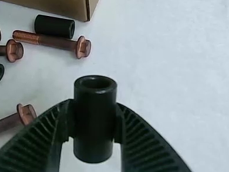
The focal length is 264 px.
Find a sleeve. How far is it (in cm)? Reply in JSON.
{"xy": [95, 89], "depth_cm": 12.7}
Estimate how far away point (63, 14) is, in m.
0.260
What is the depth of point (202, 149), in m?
0.202
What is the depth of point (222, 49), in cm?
24.0
